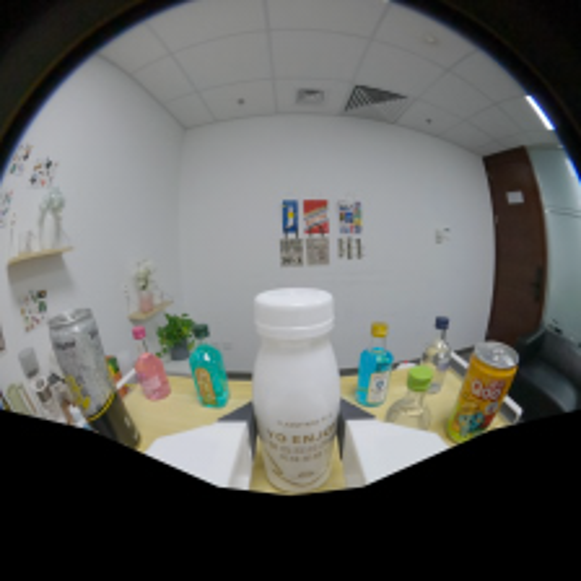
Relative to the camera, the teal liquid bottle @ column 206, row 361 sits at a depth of 224 millimeters.
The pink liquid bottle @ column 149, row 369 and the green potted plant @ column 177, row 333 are 1189 millimeters apart.
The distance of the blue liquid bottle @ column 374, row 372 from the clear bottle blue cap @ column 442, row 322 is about 101 millimeters.
